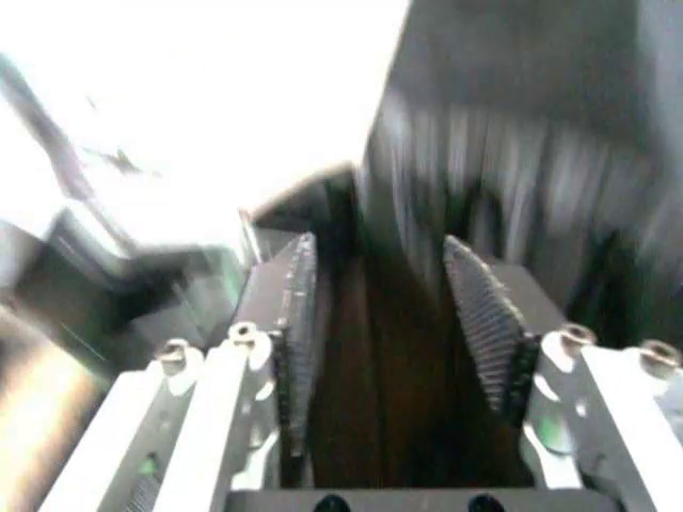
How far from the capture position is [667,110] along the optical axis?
0.887 feet

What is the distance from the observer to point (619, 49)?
0.278 metres

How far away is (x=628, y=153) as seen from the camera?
0.283 m

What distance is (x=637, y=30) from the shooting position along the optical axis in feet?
0.894

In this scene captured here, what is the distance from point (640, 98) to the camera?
0.276 metres

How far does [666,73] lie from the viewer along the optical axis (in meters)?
0.269

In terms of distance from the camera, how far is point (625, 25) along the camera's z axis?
27.5 centimetres
